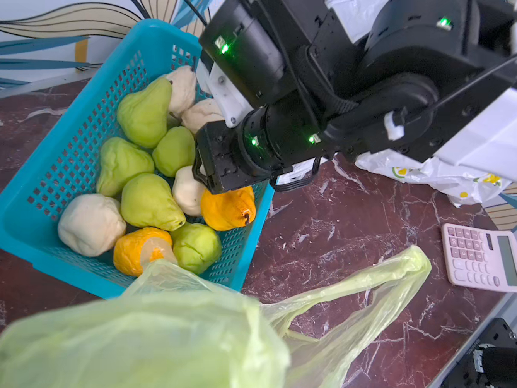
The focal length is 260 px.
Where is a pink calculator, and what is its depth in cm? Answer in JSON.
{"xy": [481, 252], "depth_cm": 52.8}
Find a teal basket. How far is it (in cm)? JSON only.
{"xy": [58, 175], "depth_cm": 31.2}
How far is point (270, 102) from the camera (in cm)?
17.9
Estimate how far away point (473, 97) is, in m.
0.13
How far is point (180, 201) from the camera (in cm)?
34.1
